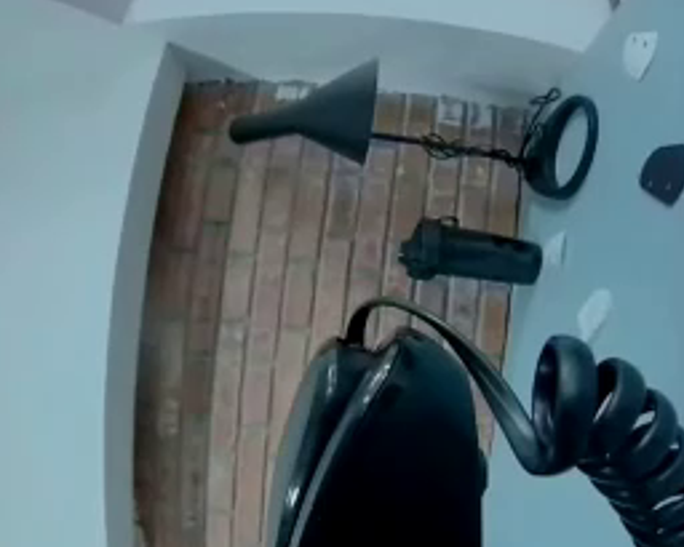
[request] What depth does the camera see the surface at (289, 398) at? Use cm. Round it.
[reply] 68 cm
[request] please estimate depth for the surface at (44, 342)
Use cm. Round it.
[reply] 60 cm
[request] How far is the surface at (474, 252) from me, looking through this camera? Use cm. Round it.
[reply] 57 cm
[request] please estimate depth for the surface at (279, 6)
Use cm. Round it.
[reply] 60 cm
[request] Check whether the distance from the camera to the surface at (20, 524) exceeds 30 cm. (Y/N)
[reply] Y
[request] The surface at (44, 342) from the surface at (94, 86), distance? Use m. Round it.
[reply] 0.45 m
